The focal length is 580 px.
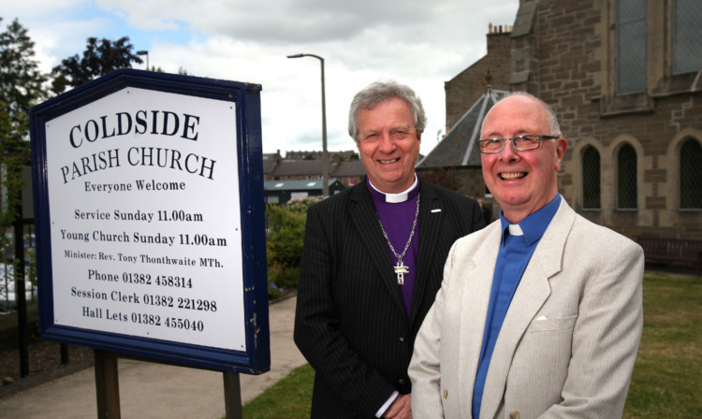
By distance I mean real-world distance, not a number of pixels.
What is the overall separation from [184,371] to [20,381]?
1.47 m

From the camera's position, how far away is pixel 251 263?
8.34 ft

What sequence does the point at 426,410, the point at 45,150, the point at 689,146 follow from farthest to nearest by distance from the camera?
the point at 689,146 > the point at 45,150 > the point at 426,410

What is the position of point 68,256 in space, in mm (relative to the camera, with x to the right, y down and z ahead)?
(-1546, 259, 3156)

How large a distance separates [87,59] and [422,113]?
110ft

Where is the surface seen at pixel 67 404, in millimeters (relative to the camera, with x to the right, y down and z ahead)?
(-2422, 1670, 4930)

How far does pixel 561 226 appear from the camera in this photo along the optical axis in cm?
190

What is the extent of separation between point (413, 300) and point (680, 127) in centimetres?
1369

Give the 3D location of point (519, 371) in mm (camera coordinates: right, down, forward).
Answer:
(525, 504, 1790)

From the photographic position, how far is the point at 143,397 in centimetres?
510

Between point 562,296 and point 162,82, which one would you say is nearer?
point 562,296

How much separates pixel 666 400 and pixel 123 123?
15.8 ft

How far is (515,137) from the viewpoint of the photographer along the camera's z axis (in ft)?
6.43

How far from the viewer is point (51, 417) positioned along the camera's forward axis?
4.60 meters

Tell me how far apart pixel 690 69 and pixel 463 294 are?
14.4m

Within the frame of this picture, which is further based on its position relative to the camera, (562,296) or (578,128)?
(578,128)

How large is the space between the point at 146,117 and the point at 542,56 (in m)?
15.6

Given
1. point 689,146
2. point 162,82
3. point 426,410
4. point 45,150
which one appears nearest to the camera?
point 426,410

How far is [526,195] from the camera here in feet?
6.41

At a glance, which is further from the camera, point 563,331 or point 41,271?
point 41,271

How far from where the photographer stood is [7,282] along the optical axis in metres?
5.68

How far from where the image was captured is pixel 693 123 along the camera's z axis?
44.2ft

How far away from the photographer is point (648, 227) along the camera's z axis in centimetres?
1446
